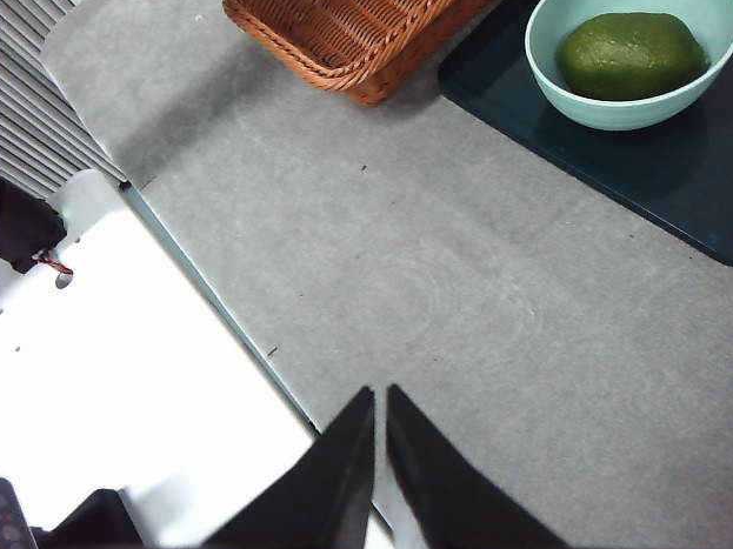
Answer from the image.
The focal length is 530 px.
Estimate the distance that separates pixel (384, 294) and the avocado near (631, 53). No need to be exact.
about 21 centimetres

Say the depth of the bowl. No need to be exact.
about 36 centimetres

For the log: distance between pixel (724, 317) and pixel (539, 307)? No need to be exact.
about 10 centimetres

